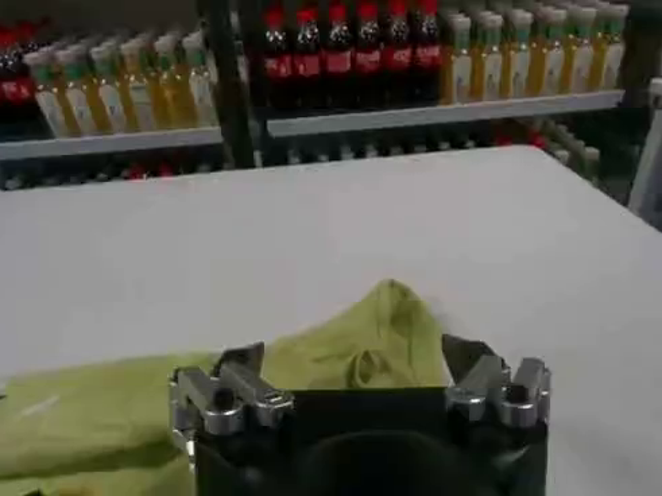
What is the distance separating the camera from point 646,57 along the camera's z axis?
1.001 metres

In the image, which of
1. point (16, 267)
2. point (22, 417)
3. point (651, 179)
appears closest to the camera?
point (22, 417)

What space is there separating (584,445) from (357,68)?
3.234 feet

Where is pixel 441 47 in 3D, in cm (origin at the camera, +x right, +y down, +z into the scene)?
(26.1, -47.1, 105.0)

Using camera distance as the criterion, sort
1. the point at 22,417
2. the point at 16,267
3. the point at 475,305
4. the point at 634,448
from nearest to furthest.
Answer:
the point at 634,448 → the point at 22,417 → the point at 475,305 → the point at 16,267

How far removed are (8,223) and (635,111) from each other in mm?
1287

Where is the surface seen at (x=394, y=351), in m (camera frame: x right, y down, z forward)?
(0.043, 0.069, 0.298)

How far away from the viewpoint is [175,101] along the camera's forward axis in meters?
1.092

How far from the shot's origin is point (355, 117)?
108.5cm

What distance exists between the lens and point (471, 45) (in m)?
1.050

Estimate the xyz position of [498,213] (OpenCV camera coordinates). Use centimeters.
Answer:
(18.1, -3.7, 47.9)

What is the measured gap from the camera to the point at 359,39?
1.044 m

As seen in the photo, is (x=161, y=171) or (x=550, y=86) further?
(x=161, y=171)

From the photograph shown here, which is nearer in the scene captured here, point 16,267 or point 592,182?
point 16,267

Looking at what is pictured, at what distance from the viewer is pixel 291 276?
0.405 metres

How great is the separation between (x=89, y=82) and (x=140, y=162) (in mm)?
252

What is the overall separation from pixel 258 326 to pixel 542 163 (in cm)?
45.2

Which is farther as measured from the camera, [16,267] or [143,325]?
[16,267]

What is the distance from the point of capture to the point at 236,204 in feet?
1.796

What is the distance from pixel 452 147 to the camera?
1264 mm

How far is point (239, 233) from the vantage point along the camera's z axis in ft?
1.581

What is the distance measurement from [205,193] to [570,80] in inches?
37.68

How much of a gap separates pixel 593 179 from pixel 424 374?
113.6cm
